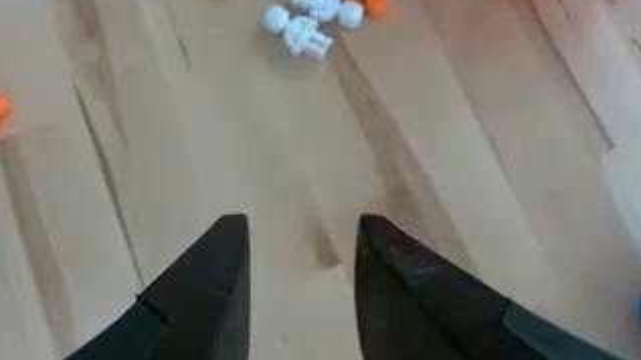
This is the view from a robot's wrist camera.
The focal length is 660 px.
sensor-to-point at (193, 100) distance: 31.1 cm
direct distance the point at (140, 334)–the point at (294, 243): 23.6 cm
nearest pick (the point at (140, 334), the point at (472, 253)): the point at (140, 334)
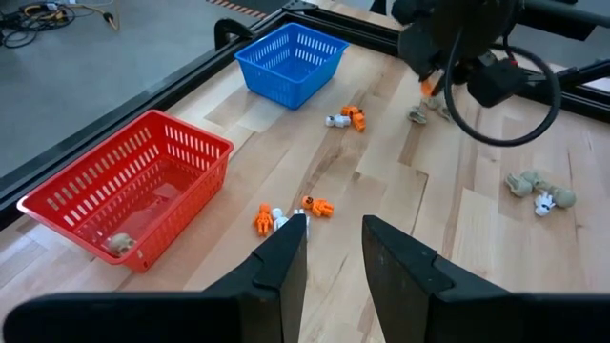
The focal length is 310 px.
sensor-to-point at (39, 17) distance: 218.6 cm
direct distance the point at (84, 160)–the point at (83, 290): 11.7 cm
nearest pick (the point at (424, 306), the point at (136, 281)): the point at (424, 306)
